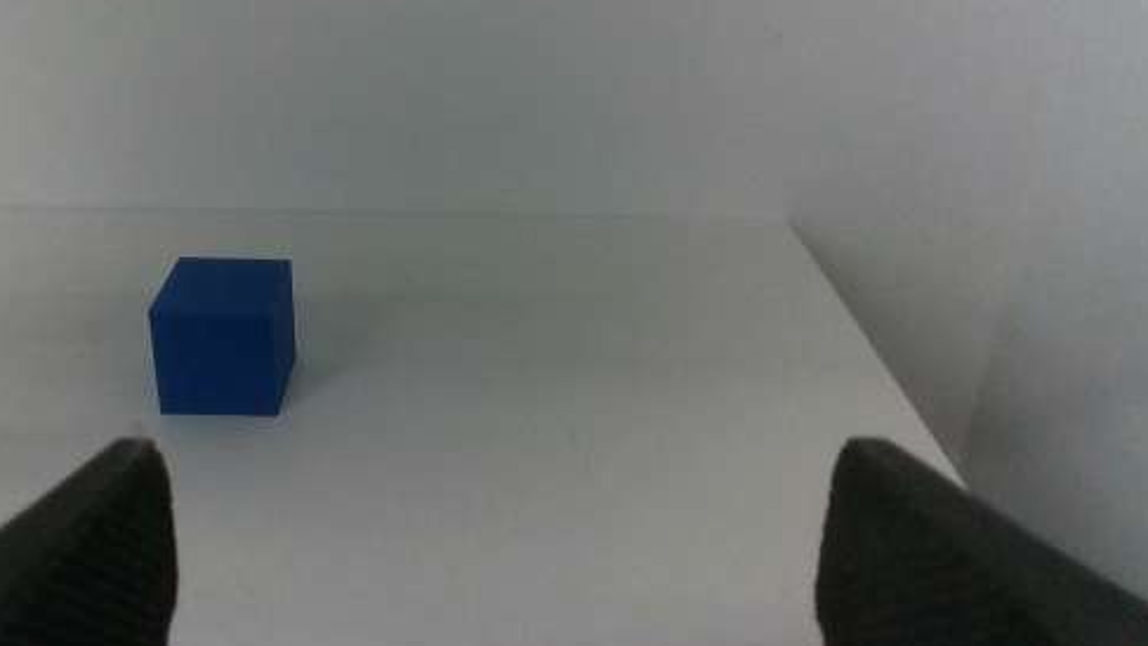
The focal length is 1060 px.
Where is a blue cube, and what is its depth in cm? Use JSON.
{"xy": [220, 335], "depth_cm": 43.8}
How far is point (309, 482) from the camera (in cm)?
41.9
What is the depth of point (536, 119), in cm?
63.2
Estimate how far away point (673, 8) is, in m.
0.60
